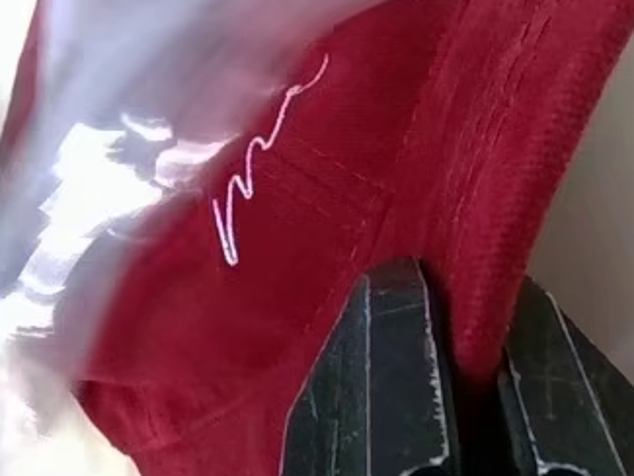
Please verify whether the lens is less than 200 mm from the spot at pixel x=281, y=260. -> yes
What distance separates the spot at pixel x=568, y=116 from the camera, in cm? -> 7.4 cm
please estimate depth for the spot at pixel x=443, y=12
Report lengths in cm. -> 12.3 cm
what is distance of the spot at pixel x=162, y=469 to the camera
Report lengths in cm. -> 18.1 cm
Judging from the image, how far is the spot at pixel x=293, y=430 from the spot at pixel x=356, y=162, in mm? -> 74 mm
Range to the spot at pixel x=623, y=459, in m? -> 0.061 m
